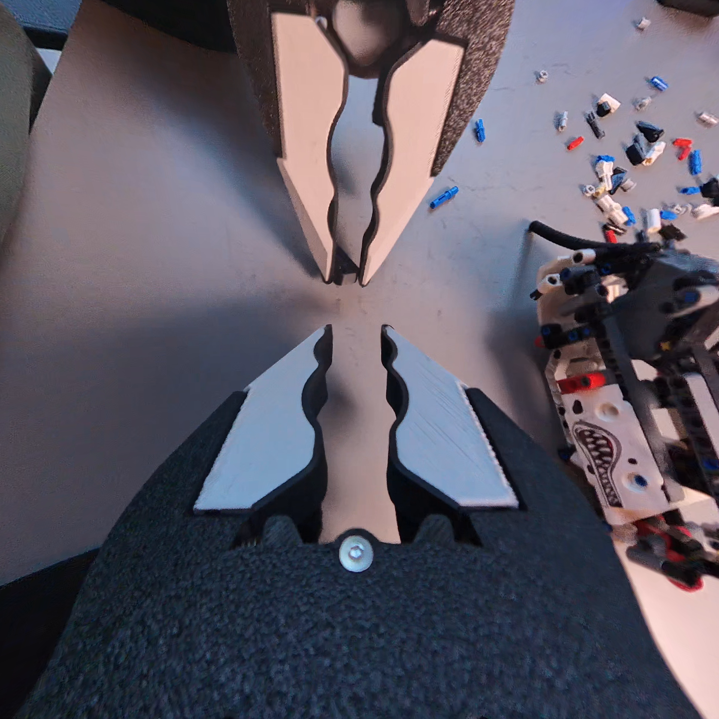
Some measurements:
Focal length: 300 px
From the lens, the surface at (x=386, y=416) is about 0.172 metres away.
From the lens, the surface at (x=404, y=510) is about 0.077 metres away.
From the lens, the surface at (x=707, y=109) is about 0.281 metres away.
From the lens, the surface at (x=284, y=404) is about 0.089 metres away.
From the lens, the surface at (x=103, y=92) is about 0.191 metres away.
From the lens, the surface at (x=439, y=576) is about 0.049 metres away.
